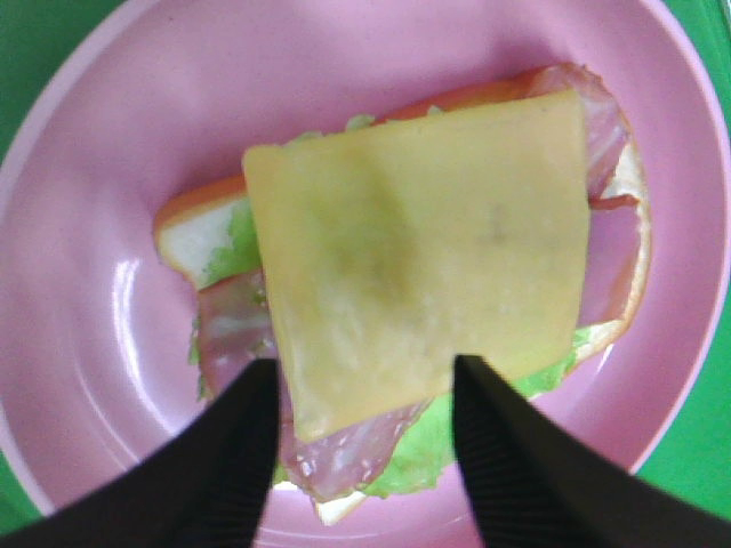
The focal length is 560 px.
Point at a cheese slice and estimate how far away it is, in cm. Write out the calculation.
Pixel: (423, 240)
Edge pixels: (267, 296), (588, 237)
Apparent span = sqrt((588 - 267)^2 + (296 - 237)^2) = 326 px
Real span ≈ 8.7 cm
Depth = focal length * real span / apparent span = 560 * 8.7 / 326 = 14.9 cm
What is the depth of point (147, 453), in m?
0.17
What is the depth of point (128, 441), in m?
0.16
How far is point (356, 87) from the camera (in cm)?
15.3
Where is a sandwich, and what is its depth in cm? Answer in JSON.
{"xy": [471, 219], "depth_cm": 14.3}
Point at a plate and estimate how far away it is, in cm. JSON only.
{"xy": [151, 113], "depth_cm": 13.5}
